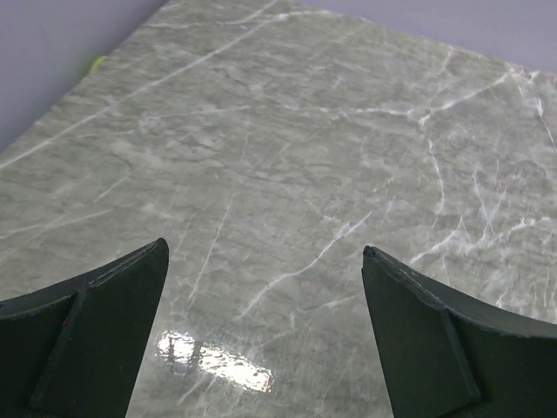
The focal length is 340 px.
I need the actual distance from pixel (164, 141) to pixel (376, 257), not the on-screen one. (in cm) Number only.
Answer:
22
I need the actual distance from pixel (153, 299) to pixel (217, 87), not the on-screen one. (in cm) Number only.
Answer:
25
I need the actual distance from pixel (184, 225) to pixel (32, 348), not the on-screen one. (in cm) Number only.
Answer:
18
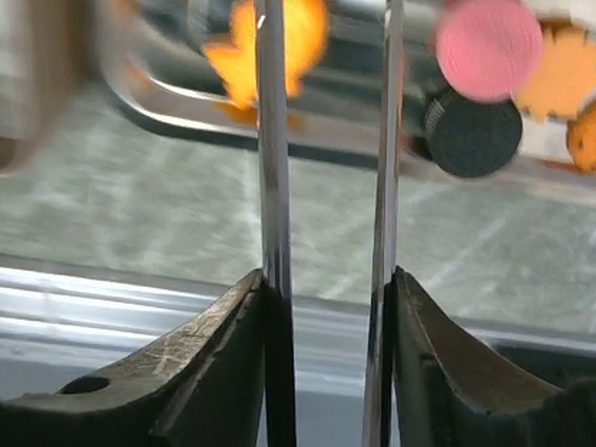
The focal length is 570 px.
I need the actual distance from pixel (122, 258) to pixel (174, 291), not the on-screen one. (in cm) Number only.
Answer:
4
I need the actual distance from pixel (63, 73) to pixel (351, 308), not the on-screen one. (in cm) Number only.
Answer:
22
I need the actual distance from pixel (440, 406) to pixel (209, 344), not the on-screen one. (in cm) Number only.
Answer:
4
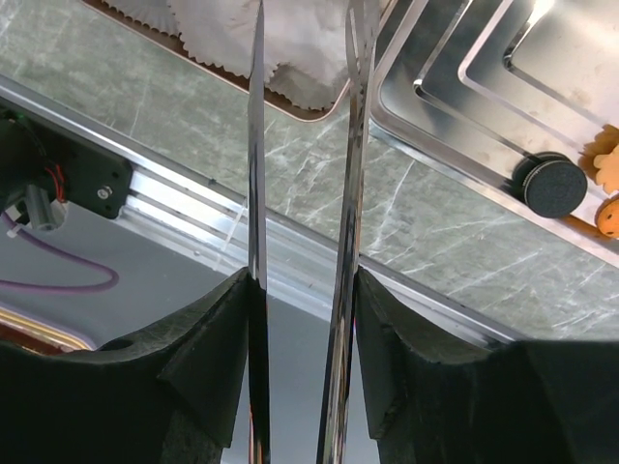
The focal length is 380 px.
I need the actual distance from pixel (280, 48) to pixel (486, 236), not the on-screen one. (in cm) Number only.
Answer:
24
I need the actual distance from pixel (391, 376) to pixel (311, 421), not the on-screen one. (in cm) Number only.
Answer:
53
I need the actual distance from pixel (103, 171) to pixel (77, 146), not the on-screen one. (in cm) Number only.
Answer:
3
